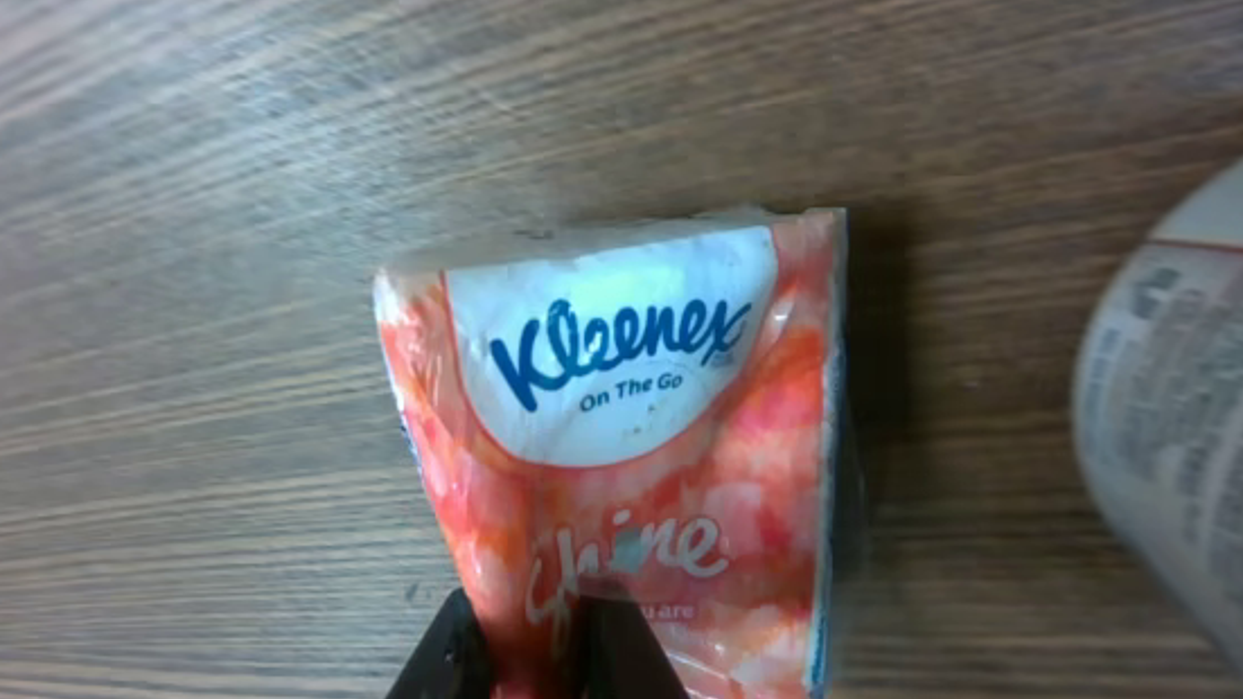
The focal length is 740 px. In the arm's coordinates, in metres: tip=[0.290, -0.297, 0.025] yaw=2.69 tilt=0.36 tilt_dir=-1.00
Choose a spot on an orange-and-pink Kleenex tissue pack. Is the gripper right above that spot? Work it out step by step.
Orange-and-pink Kleenex tissue pack: pixel (623, 467)
Spot straight below the gripper: (598, 513)
Offset right in the picture: about 0.011 m
Offset up in the picture: about 0.024 m
Picture right, in the arm's axes = (cos(yaw), sin(yaw)) = (cos(2.69), sin(2.69)) = (-0.900, 0.436)
Picture up, in the arm's axes = (-sin(yaw), cos(yaw)) = (-0.436, -0.900)
Move = offset right * picture right + offset up * picture up = 0.011 * (-0.900, 0.436) + 0.024 * (-0.436, -0.900) = (-0.020, -0.017) m
Goal = tip + move = (0.290, -0.297) + (-0.020, -0.017) = (0.270, -0.314) m
Length of the move = sqrt((-0.020)^2 + (-0.017)^2) = 0.026 m
Lined up (within 0.02 m)? 0.026 >= 0.02, so no
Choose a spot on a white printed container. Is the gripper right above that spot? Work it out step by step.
White printed container: pixel (1189, 411)
Spot straight below the gripper: (598, 513)
Offset right in the picture: about 0.063 m
Offset up in the picture: about 0.036 m
Picture right, in the arm's axes = (cos(yaw), sin(yaw)) = (cos(2.69), sin(2.69)) = (-0.900, 0.436)
Picture up, in the arm's axes = (-sin(yaw), cos(yaw)) = (-0.436, -0.900)
Move = offset right * picture right + offset up * picture up = 0.063 * (-0.900, 0.436) + 0.036 * (-0.436, -0.900) = (-0.072, -0.005) m
Goal = tip + move = (0.290, -0.297) + (-0.072, -0.005) = (0.218, -0.302) m
Length of the move = sqrt((-0.072)^2 + (-0.005)^2) = 0.072 m
Lined up (within 0.02 m)? 0.072 >= 0.02, so no
